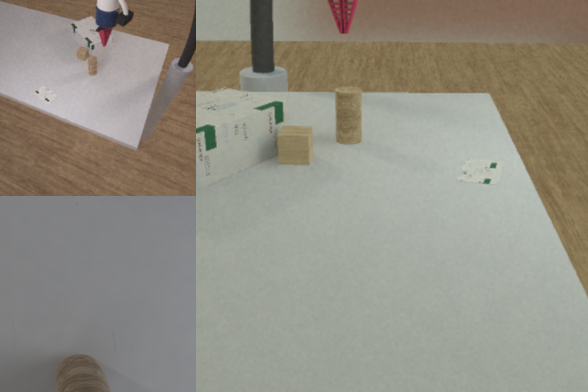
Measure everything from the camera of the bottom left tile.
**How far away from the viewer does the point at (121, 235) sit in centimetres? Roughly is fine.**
Depth: 26 cm.

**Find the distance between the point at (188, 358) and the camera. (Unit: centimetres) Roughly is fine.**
Close to 29 cm.

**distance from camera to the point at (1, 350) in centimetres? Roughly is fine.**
Looks like 27 cm.

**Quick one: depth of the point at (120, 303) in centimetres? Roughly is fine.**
It's 27 cm away.

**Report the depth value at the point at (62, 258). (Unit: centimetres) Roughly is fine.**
Approximately 26 cm.

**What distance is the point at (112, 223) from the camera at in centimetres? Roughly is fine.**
26 cm.

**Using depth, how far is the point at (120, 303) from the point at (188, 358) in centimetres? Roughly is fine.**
My estimate is 7 cm.

